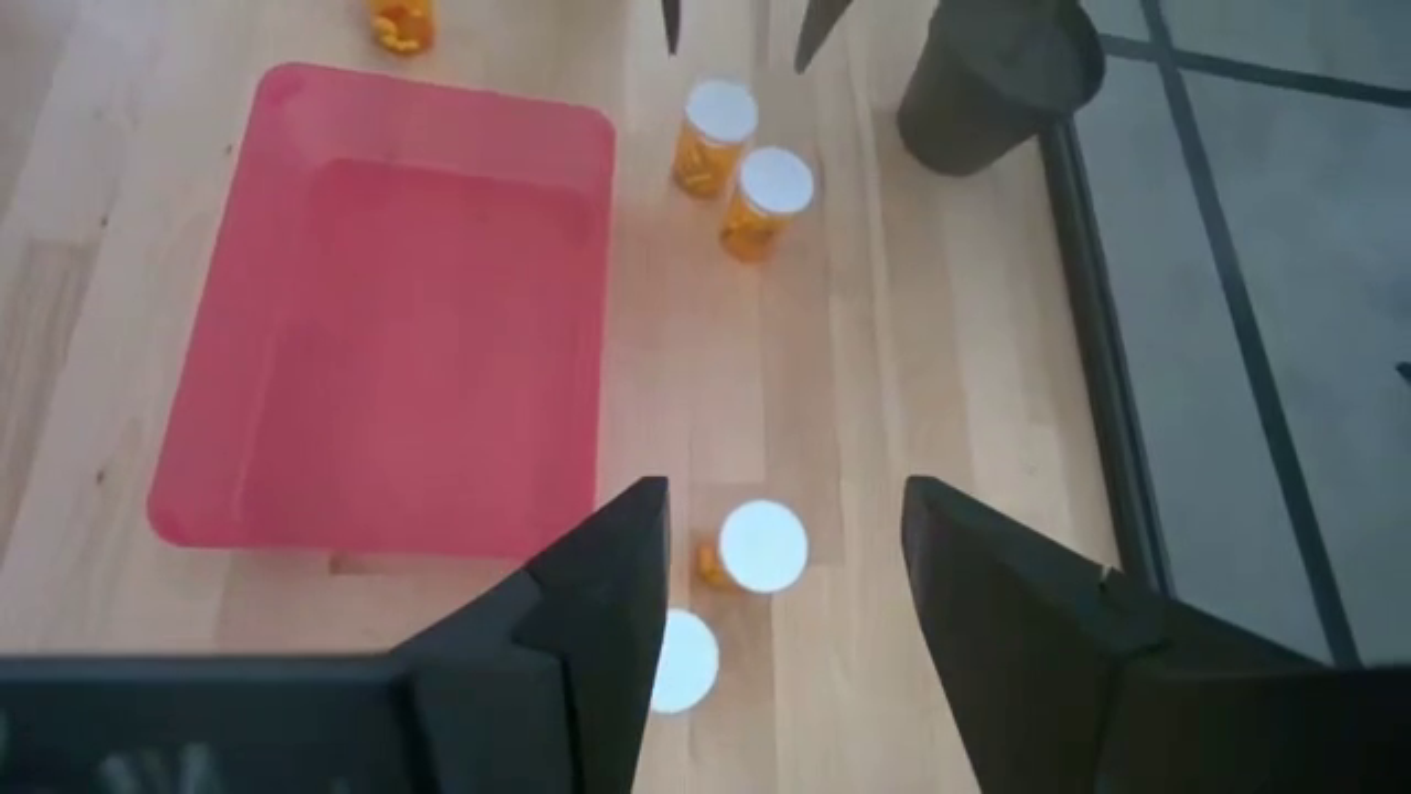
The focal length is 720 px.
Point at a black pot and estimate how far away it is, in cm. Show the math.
Position in the image: (1010, 67)
Edge pixels: (907, 88), (1096, 88)
Span in pixels = 1096 - 907 = 189 px
Real span ≈ 12.2 cm
Distance from the camera = focal length * real span / span in pixels = 720 * 12.2 / 189 = 46.5 cm
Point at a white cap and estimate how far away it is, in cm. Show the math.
Position in the image: (761, 537)
Edge pixels: (763, 501), (763, 592)
Span in pixels = 592 - 501 = 91 px
Real span ≈ 4.4 cm
Distance from the camera = focal length * real span / span in pixels = 720 * 4.4 / 91 = 34.8 cm
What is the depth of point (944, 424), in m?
0.471
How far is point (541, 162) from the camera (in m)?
0.443
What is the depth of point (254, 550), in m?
0.359
